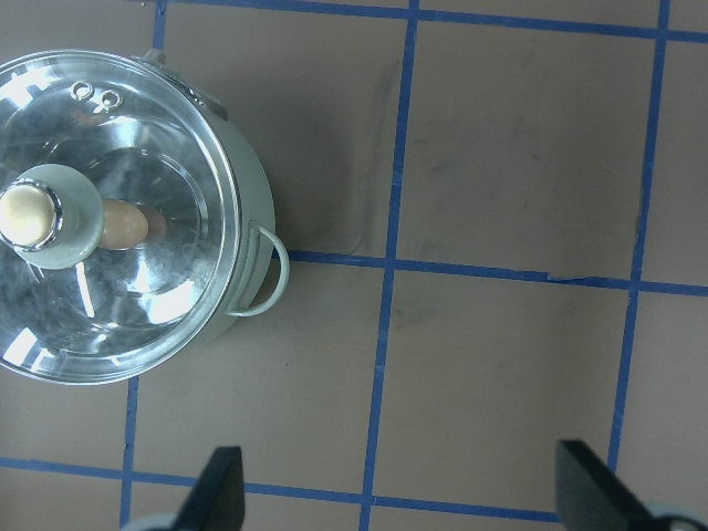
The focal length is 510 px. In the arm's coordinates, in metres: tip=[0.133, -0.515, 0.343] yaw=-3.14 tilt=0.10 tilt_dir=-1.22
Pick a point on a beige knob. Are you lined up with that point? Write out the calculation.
Beige knob: at (28, 216)
Where the gripper would land: (382, 323)
Gap right in the image ≈ -0.213 m
Gap up in the image ≈ 0.090 m
Image right, in the arm's axes = (cos(yaw), sin(yaw)) = (cos(-3.14), sin(-3.14)) = (-1.000, -0.002)
Image up, in the arm's axes = (-sin(yaw), cos(yaw)) = (0.002, -1.000)
Move = gap right · image right + gap up · image up = -0.213 · (-1.000, -0.002) + 0.090 · (0.002, -1.000) = (0.213, -0.090) m
Target = tip + move = (0.133, -0.515) + (0.213, -0.090) = (0.346, -0.605) m
Distance to move = √(0.213² + (-0.090)²) = 0.231 m
Lined up (within 0.02 m)? 0.231 ≥ 0.02, so no
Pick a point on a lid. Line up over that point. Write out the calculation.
Lid: at (118, 204)
Where the gripper would land: (382, 323)
Gap right in the image ≈ -0.217 m
Gap up in the image ≈ 0.110 m
Image right, in the arm's axes = (cos(yaw), sin(yaw)) = (cos(-3.14), sin(-3.14)) = (-1.000, -0.002)
Image up, in the arm's axes = (-sin(yaw), cos(yaw)) = (0.002, -1.000)
Move = gap right · image right + gap up · image up = -0.217 · (-1.000, -0.002) + 0.110 · (0.002, -1.000) = (0.217, -0.110) m
Target = tip + move = (0.133, -0.515) + (0.217, -0.110) = (0.350, -0.625) m
Distance to move = √(0.217² + (-0.110)²) = 0.243 m
Lined up already (within 0.02 m)? 0.243 ≥ 0.02, so no
